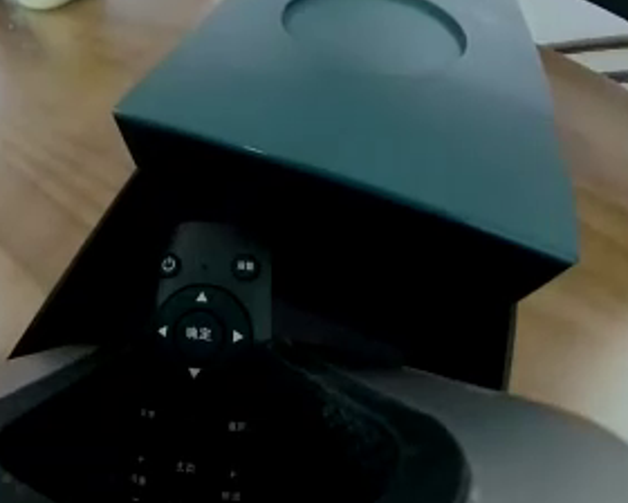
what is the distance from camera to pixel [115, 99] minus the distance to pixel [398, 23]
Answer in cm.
5.5cm more distance.
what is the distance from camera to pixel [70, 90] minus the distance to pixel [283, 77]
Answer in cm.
8.0cm more distance.
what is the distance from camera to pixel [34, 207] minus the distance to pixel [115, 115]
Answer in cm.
5.0cm more distance.
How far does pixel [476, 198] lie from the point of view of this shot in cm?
It's roughly 9.0cm from the lens.
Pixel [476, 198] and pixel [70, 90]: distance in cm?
My estimate is 25.9cm.
